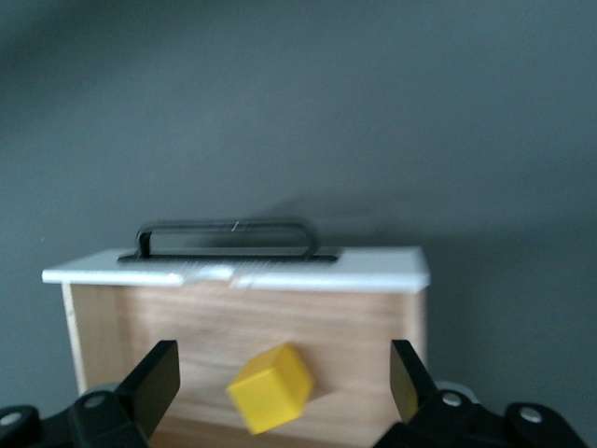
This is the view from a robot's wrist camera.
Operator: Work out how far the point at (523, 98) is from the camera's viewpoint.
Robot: Roughly 14.0 inches from the viewpoint.
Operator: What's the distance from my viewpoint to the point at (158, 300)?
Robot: Its depth is about 15.5 inches.
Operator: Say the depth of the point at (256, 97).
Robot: The point at (256, 97) sits about 16.2 inches away.
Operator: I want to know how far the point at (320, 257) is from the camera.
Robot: Depth: 12.9 inches.
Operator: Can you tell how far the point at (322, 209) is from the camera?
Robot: I'd estimate 16.8 inches.
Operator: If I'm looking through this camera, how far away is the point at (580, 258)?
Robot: Maybe 15.0 inches.
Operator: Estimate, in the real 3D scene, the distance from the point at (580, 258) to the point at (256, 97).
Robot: About 15.5 inches.
